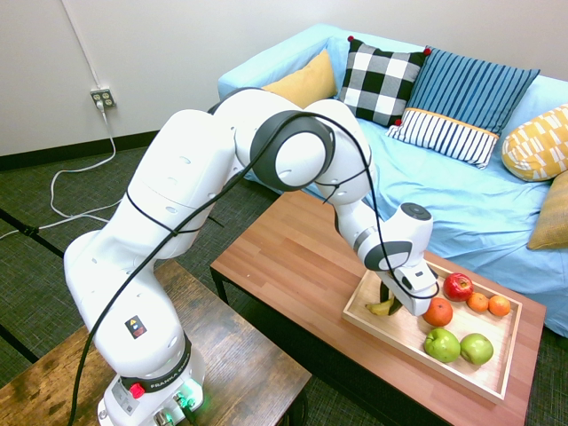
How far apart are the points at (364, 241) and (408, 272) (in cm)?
14.7
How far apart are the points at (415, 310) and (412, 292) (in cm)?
4.7
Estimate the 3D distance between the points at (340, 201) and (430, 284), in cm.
35.1
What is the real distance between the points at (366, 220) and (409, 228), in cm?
9.2
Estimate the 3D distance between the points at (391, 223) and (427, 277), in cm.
16.7
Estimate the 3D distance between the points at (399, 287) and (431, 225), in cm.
19.0
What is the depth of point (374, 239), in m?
0.737
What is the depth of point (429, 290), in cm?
80.9
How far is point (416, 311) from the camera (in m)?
0.817
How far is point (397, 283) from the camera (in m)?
0.870
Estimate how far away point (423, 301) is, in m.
0.806
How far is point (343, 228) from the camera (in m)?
0.804
